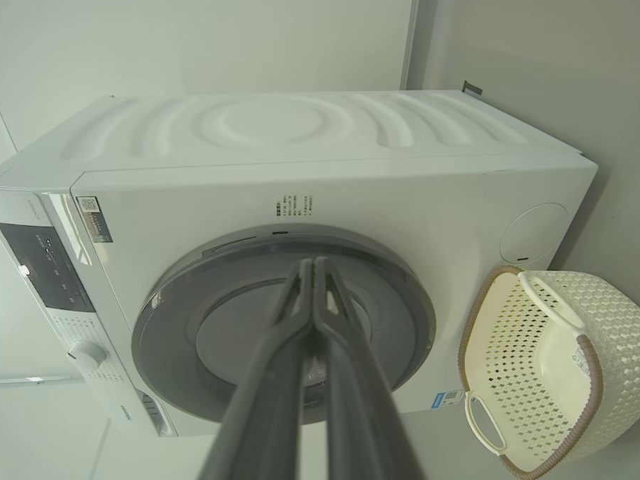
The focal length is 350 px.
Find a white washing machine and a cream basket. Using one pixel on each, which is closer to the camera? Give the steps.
White washing machine: at (396, 190), depth: about 43.3 cm
Cream basket: at (615, 353), depth: about 37.4 cm
Depths: 37.4 < 43.3
Closer to the camera: cream basket
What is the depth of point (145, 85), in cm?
91.3
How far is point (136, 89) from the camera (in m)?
0.91
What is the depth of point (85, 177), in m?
0.40
